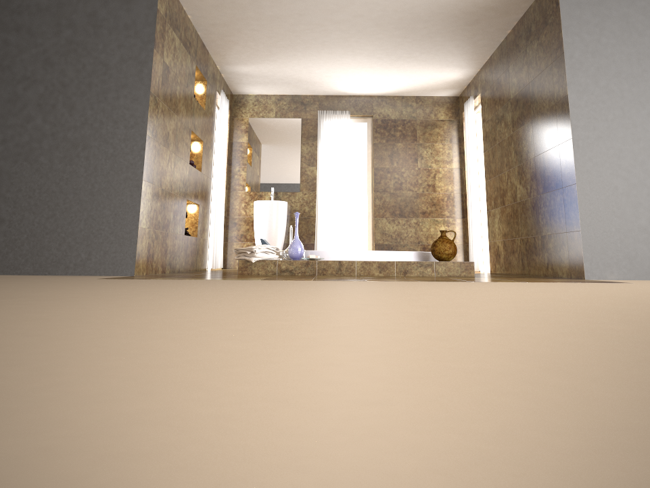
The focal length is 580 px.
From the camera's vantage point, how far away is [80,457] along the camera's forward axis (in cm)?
40

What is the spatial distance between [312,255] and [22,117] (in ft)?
8.46

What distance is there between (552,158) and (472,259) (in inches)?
115

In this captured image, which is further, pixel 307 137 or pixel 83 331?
pixel 307 137

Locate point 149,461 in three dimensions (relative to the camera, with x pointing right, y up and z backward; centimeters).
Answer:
(-11, -13, -39)

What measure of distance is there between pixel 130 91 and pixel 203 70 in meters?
2.00

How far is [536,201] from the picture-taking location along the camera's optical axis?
540cm

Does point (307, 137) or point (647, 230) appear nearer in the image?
point (647, 230)

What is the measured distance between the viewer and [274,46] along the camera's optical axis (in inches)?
251

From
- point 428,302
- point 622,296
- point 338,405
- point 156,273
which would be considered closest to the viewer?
point 338,405

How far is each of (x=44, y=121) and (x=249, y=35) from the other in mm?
2420

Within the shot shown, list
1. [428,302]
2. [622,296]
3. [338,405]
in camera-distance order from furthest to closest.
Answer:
[622,296]
[428,302]
[338,405]

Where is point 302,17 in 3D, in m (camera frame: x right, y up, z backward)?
(-0.24, 2.24, -5.56)

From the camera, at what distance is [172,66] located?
5.10 metres

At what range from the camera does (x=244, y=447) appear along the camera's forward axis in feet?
1.39

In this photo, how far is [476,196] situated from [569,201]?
2.78m

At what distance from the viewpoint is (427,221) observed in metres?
8.32

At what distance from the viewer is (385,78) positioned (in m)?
7.55

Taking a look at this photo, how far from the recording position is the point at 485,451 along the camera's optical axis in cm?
42

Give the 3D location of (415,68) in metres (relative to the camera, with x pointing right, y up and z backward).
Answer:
(1.14, 2.18, -7.08)

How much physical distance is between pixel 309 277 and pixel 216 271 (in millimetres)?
2672

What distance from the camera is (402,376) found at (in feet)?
2.20

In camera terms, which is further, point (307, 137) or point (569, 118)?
point (307, 137)
